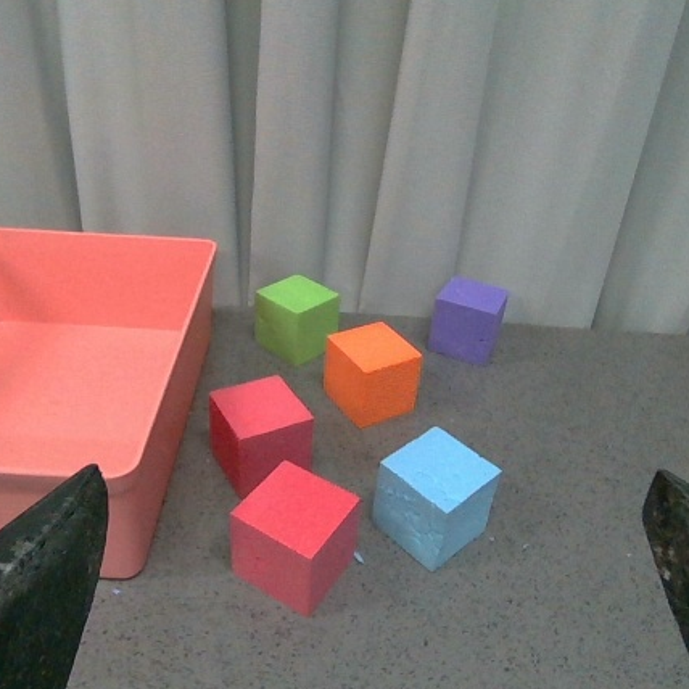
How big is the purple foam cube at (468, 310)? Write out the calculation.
Physical span ≈ 8.0 cm
Endpoints: (455, 356), (477, 282)
Span in the image = sqrt((477 - 455)^2 + (356 - 282)^2) = 77 px
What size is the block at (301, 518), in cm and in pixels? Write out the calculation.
Physical span ≈ 7.9 cm
Endpoints: (261, 589), (323, 480)
Span in the image = sqrt((323 - 261)^2 + (589 - 480)^2) = 125 px
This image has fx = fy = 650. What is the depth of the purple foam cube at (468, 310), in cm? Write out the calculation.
Depth = focal length * physical span / span in the image = 650 * 8.0 / 77 = 67.5 cm
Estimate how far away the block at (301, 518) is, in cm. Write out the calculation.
Depth = focal length * physical span / span in the image = 650 * 7.9 / 125 = 41.1 cm
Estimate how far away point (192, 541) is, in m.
0.443
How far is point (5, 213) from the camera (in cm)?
66.9
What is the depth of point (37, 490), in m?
0.354
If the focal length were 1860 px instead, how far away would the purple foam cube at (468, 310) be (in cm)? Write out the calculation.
Depth = focal length * physical span / span in the image = 1860 * 8.0 / 77 = 193.2 cm
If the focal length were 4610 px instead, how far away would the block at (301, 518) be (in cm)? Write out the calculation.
Depth = focal length * physical span / span in the image = 4610 * 7.9 / 125 = 291.4 cm
